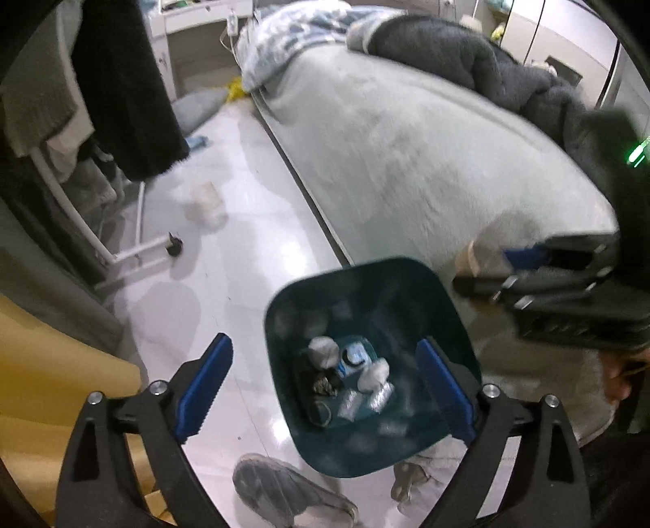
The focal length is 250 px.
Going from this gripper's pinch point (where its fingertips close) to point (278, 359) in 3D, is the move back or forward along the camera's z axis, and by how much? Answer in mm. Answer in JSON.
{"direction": "forward", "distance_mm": 130}

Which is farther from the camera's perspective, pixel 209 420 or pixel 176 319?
pixel 176 319

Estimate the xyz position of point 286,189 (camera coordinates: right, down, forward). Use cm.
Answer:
(-11.3, -24.8, 75.4)

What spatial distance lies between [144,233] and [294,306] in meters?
0.63

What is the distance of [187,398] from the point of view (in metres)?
0.06

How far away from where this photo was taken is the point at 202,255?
607mm

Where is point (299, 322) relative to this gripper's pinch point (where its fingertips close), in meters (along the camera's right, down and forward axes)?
(-0.035, 0.047, 0.242)

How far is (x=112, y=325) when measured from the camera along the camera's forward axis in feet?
1.40

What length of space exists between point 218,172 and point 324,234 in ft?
1.52

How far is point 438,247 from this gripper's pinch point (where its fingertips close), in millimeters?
206

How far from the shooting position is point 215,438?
0.40 meters

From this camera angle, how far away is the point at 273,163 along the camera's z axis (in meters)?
0.82

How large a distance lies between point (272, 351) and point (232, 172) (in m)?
0.73

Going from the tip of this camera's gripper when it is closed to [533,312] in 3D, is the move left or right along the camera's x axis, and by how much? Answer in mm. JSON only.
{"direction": "right", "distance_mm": 92}

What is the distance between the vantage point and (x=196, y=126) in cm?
93.4

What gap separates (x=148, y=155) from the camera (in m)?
0.32

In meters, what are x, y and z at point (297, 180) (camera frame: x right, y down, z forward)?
(-0.083, -0.287, 0.779)

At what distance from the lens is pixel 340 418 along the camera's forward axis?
1.426ft

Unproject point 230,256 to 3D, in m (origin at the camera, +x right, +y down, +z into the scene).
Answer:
(-0.237, -0.031, 0.613)

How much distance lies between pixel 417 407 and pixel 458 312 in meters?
0.27

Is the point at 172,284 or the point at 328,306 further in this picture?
the point at 172,284

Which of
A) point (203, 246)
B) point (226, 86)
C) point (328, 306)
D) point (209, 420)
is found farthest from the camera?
point (226, 86)

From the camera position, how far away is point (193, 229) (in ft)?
2.12

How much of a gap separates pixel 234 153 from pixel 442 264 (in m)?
0.86

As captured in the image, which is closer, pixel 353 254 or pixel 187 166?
pixel 353 254

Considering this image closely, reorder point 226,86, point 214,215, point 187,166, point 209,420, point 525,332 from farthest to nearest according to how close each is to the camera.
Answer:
1. point 226,86
2. point 187,166
3. point 214,215
4. point 209,420
5. point 525,332

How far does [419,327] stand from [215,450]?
1.547 ft
